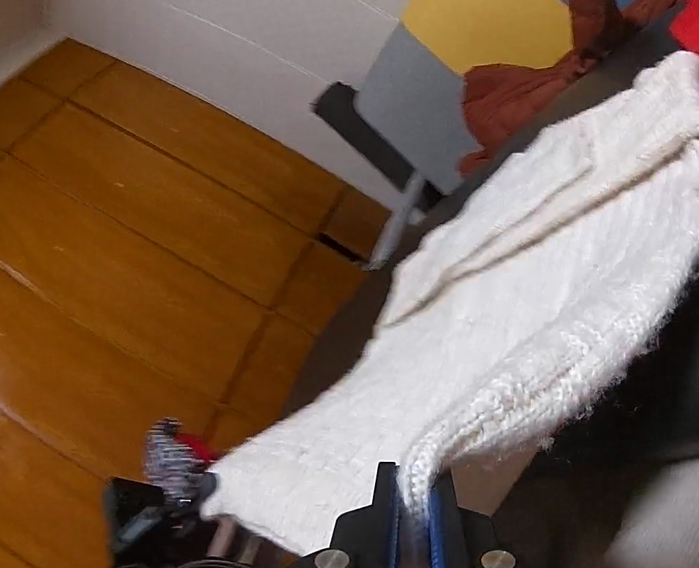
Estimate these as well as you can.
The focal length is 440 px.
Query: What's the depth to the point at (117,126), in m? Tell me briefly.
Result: About 1.61 metres.
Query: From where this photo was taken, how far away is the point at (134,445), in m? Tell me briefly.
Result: Looks like 1.15 metres.
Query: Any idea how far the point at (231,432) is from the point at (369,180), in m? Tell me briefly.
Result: Close to 1.18 metres.
